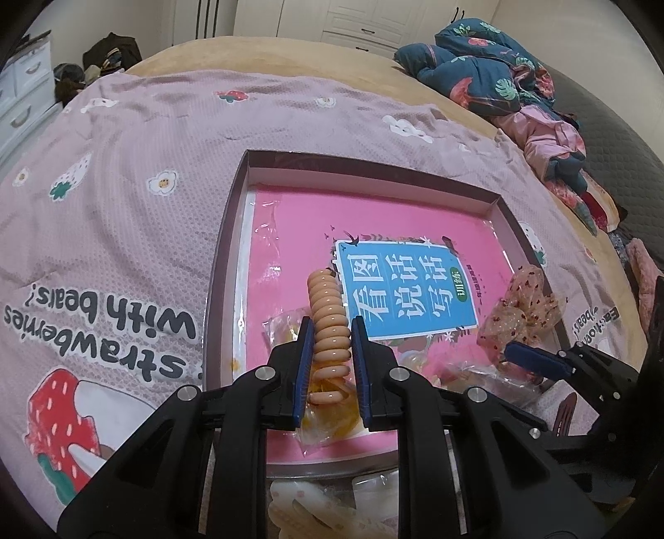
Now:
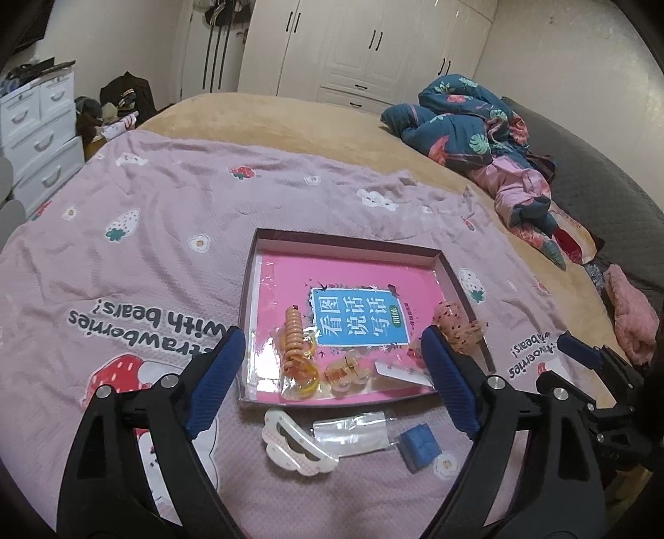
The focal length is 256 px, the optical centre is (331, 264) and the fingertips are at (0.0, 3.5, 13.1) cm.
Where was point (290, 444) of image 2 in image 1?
[321, 531]
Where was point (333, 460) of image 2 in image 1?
out of view
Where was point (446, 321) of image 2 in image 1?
[526, 295]
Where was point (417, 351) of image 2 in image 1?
[491, 339]
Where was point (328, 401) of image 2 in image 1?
[376, 441]
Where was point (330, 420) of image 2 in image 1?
[378, 472]
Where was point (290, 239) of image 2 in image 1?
[299, 167]
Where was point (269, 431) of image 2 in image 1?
[281, 510]
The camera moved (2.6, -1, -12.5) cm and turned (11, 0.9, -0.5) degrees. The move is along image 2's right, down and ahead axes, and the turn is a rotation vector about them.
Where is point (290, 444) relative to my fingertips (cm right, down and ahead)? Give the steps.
Same point in image 1: (321, 531)
Lens distortion: too large to triangulate
Depth: about 17.2 cm
Right of the camera: about -3.4 cm
Down from the camera: about 15.0 cm
Offset = (right, down, depth) - fingertips = (-3.4, 15.0, 17.2) - (0.0, 3.5, 13.1) = (-3.4, 11.5, 4.1) cm
Between the fingers? no
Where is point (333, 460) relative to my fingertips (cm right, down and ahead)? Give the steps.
Same point in image 1: out of view, so can't triangulate
Depth: about 15.9 cm
Right of the camera: about 0.1 cm
Down from the camera: about 15.6 cm
Offset = (right, down, depth) - fingertips = (0.1, 15.6, 15.9) - (0.0, 3.5, 13.1) = (0.1, 12.1, 2.8) cm
Between the fingers? no
